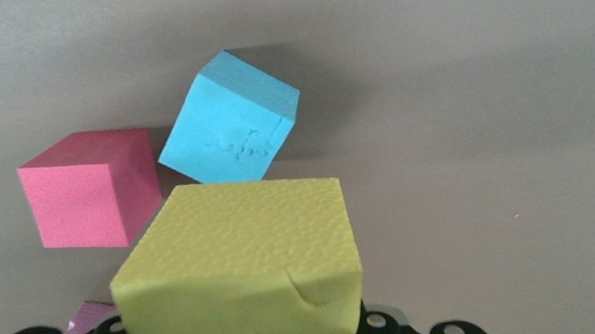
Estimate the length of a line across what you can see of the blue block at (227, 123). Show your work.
Physical span ≈ 5.9 cm
Edge pixels: (184, 102), (279, 150)
Span in pixels = √((279 - 184)² + (150 - 102)²) = 106 px
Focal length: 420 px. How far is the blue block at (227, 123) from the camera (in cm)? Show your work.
Depth = focal length × physical span / span in pixels = 420 × 5.9 / 106 = 23.4 cm
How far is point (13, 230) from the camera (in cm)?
34.7
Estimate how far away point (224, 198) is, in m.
0.14
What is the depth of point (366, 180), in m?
0.30
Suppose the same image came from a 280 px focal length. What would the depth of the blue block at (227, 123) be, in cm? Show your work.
Depth = focal length × physical span / span in pixels = 280 × 5.9 / 106 = 15.6 cm
